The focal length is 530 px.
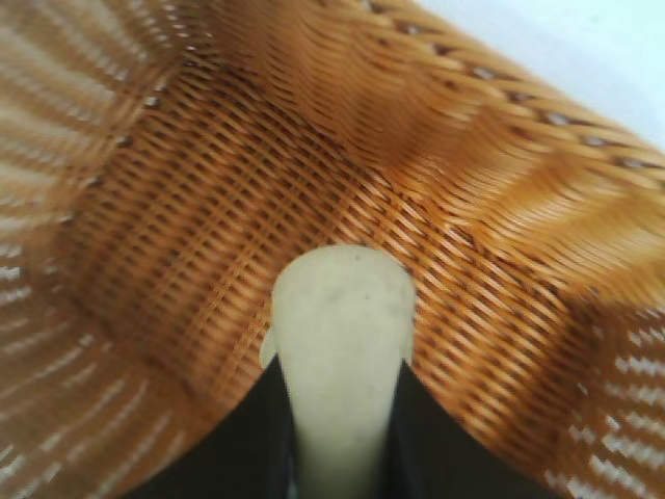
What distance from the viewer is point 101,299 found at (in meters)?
0.249

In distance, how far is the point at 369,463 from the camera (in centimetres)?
8.8

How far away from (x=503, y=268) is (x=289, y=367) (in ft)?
0.594

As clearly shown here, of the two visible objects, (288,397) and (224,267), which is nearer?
(288,397)

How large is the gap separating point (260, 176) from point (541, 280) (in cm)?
14.3

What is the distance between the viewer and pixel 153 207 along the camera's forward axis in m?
0.254

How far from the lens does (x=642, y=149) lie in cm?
15.5

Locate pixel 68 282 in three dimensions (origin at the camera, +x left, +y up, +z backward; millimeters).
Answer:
(125, -21, -250)

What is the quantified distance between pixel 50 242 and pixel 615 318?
10.29 inches

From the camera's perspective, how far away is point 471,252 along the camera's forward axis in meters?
0.255

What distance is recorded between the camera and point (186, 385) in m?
0.244

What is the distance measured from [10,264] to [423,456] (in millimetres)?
229

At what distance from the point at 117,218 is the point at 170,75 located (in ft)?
0.240

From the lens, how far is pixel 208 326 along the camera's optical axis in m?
0.247

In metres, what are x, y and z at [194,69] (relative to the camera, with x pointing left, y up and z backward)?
(0.068, 0.082, -0.259)

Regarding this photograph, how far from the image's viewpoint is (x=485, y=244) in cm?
25.5

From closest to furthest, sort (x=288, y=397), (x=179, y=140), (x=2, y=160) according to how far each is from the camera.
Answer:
(x=288, y=397) → (x=2, y=160) → (x=179, y=140)

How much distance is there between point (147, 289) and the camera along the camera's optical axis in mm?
249

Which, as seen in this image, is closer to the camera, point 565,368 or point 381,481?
point 381,481

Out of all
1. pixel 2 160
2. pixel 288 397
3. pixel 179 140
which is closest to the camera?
pixel 288 397

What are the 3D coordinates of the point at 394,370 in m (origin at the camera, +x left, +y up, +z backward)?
(-0.011, -0.025, -0.099)

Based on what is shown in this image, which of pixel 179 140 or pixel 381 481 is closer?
pixel 381 481

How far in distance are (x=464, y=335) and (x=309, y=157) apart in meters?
0.113
